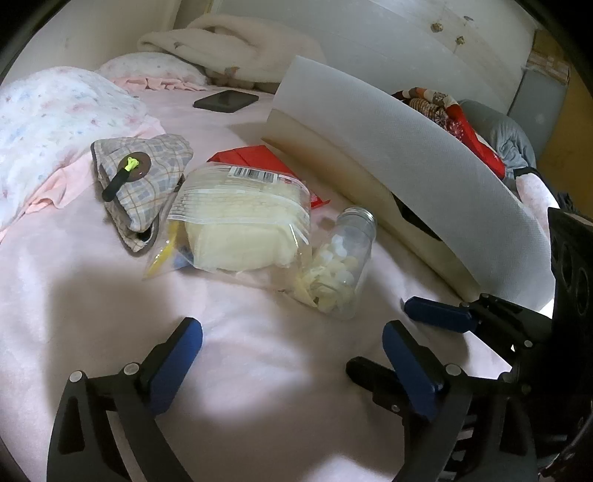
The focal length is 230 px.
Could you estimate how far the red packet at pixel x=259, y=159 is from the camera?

It's roughly 19.8 cm from the lens.

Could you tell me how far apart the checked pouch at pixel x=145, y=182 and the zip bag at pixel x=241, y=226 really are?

It comes to 6.9 cm.

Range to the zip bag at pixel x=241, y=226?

That's 10.3 cm.

